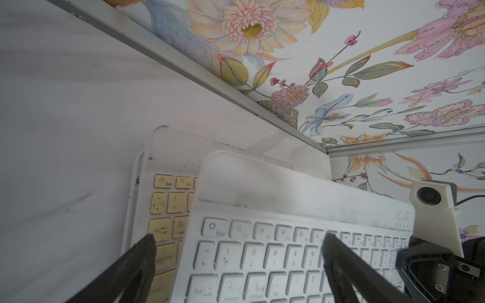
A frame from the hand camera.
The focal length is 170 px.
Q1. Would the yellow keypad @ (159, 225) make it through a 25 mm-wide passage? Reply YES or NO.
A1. YES.

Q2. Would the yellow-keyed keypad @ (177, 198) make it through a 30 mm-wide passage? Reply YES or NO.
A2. YES.

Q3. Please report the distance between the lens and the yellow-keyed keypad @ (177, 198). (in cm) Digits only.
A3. 12.0

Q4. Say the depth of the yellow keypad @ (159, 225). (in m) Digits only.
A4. 0.111

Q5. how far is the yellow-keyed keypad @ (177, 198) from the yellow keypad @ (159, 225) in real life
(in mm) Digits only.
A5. 19

